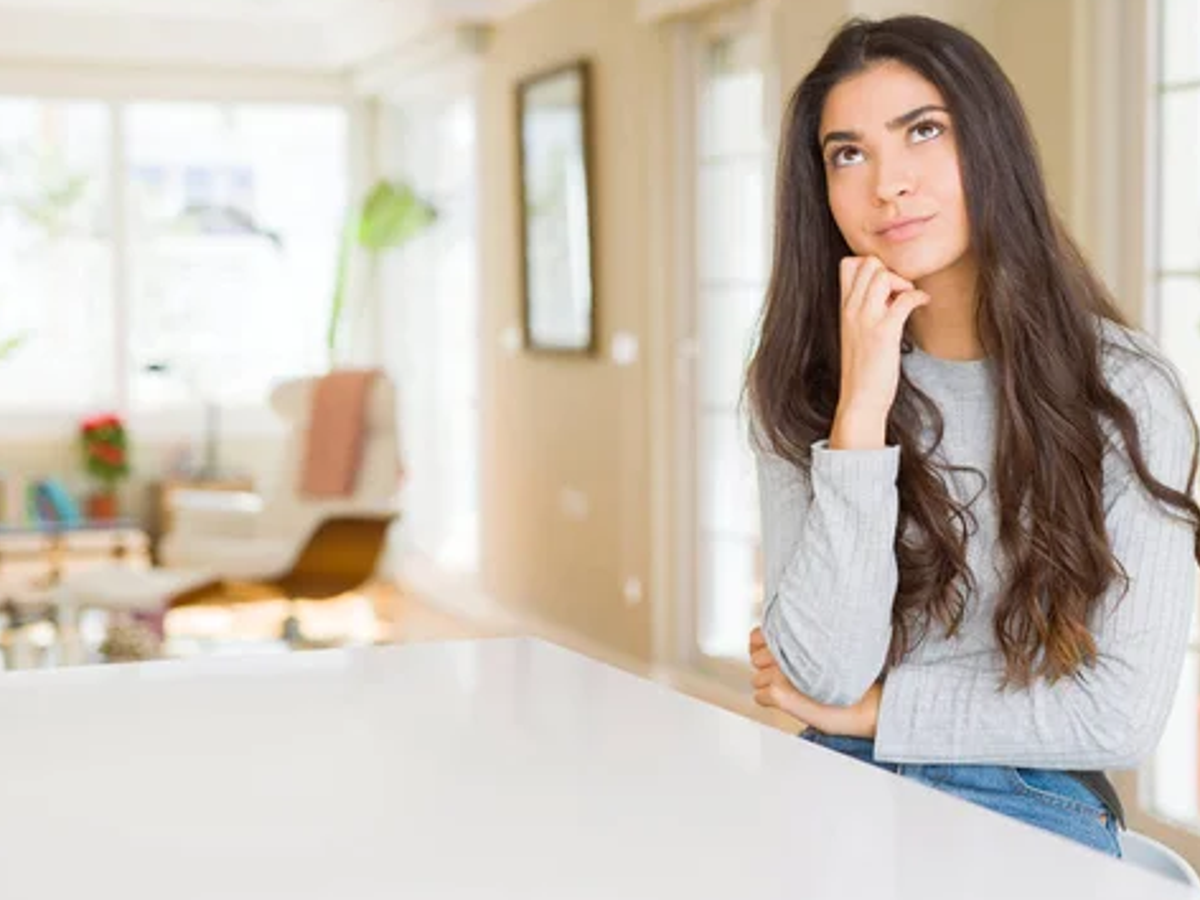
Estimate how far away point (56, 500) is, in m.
8.20
